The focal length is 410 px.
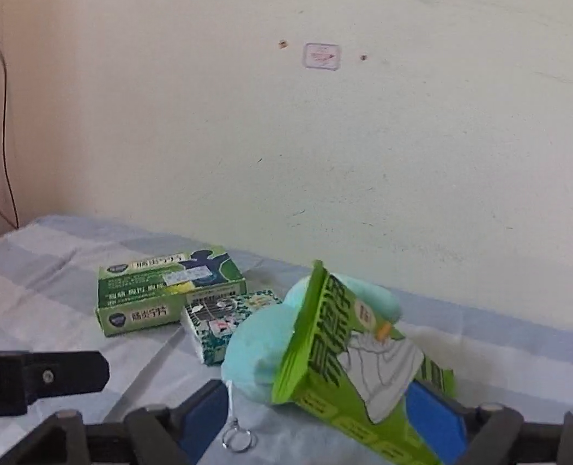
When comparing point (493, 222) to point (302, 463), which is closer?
point (302, 463)

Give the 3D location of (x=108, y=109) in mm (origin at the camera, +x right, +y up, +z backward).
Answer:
(-217, 155, -449)

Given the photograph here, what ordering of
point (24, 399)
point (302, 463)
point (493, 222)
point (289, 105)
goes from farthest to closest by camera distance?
point (289, 105), point (493, 222), point (302, 463), point (24, 399)

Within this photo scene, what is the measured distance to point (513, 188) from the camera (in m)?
0.317

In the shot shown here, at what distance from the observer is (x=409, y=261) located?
0.380 metres

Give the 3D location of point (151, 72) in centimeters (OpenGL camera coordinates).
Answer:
(-15.1, 18.1, -41.0)

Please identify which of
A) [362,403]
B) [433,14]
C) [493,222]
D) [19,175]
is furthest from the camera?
[19,175]

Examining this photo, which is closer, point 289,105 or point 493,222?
point 493,222

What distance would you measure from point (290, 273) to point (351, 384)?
232mm

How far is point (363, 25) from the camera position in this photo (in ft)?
1.043

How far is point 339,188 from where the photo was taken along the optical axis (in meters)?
0.382

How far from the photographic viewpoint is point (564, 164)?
0.290 metres

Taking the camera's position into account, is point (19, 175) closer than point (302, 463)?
No

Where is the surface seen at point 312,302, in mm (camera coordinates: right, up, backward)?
(13, -34, -196)

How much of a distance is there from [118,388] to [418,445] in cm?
19.1

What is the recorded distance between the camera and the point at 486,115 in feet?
1.003

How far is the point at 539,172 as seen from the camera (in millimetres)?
302

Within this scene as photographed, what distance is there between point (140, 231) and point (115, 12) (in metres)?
0.273

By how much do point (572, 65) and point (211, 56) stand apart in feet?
1.091

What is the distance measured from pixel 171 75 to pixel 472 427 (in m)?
0.422

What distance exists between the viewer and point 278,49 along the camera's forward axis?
354 mm

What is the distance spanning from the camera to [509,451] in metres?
0.065

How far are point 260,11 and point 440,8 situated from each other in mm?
161
